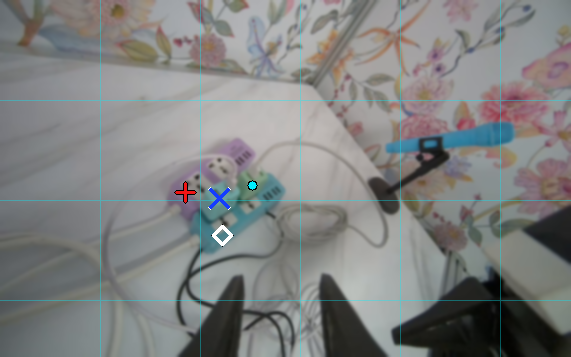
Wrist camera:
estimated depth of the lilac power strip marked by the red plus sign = 267 mm
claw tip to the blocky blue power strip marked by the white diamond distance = 181 mm
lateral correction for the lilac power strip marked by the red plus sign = Left
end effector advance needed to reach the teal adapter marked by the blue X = 136 mm
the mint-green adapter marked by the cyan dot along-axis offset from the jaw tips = 170 mm
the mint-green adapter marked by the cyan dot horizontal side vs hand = Left
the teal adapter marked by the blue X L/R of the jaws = Left
